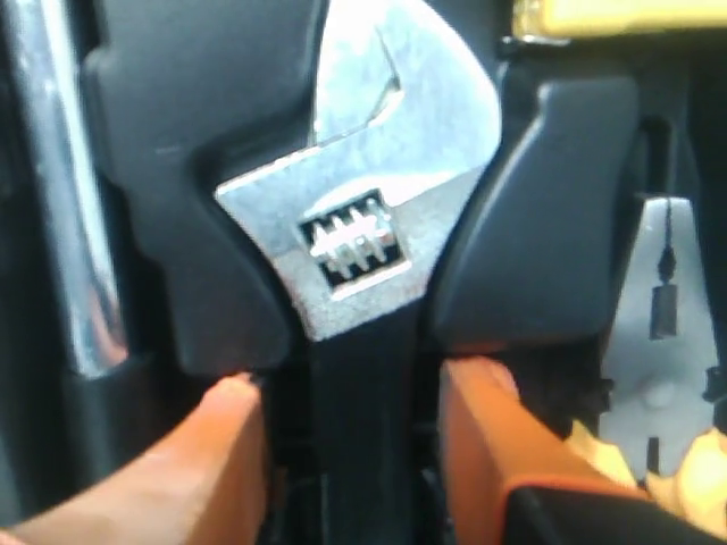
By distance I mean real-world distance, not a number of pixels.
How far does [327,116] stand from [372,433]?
0.065m

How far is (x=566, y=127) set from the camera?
0.323 ft

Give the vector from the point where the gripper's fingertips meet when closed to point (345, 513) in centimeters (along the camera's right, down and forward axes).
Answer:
(-0.3, 2.6, 0.1)

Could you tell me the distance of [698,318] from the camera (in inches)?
4.27

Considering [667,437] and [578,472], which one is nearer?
[578,472]

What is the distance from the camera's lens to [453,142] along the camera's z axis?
0.099 metres

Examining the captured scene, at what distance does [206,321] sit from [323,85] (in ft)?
0.162

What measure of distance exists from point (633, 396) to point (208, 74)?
10.0 cm

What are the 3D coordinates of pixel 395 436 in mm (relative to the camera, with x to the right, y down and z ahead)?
(7, 40, 119)

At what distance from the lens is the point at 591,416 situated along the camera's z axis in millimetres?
115

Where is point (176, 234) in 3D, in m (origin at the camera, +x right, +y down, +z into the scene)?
(-0.034, -0.002, 0.102)

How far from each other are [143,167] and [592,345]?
0.297 ft

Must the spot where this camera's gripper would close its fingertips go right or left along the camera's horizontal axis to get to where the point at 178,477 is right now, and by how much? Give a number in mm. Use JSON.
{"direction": "left", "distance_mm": 23}

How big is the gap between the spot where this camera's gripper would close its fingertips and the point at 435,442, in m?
0.019

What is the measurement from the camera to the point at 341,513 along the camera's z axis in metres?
0.121

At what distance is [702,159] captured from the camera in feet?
0.336

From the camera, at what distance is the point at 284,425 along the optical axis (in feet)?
0.385

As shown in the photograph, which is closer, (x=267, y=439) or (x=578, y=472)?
(x=578, y=472)

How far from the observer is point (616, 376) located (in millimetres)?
111

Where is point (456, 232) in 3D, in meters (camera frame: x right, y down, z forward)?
(0.018, -0.003, 0.106)

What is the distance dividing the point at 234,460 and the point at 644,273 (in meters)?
0.080

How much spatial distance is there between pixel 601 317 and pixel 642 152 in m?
0.031

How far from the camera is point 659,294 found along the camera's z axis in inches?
4.19
